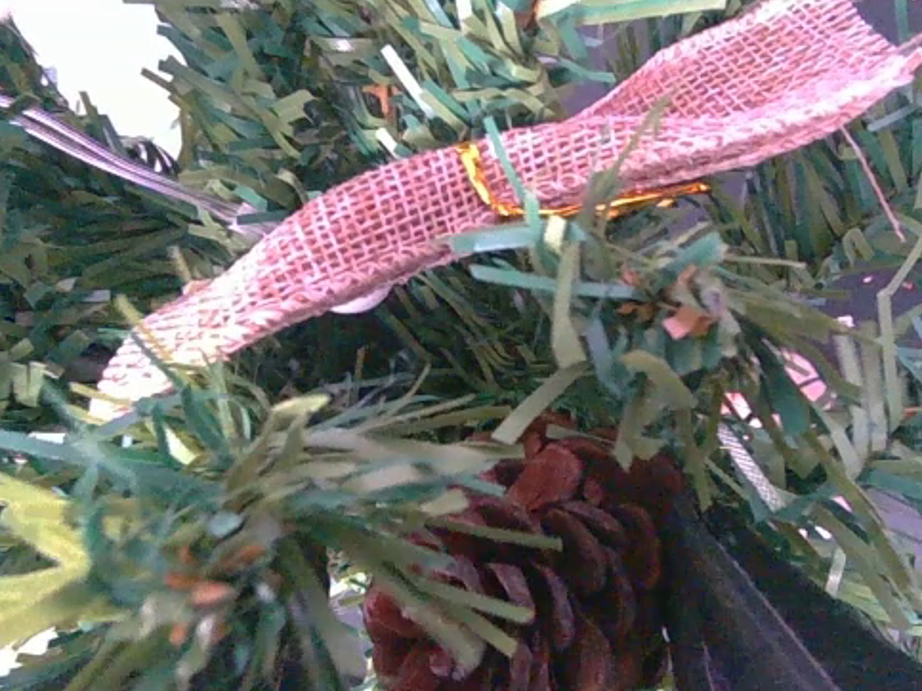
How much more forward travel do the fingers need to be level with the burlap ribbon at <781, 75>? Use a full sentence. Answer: For the fingertips to be even with the burlap ribbon at <781, 75>, the arm must advance 3.2 centimetres.
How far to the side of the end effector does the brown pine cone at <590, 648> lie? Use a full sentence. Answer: The side-to-side move that centers the gripper on the brown pine cone at <590, 648> is 1.1 centimetres right.
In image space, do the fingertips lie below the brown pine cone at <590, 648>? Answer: No.
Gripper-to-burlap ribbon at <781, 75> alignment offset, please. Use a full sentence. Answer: To aim the arm at the burlap ribbon at <781, 75>, jog it 3.9 centimetres right and 5.2 centimetres up.
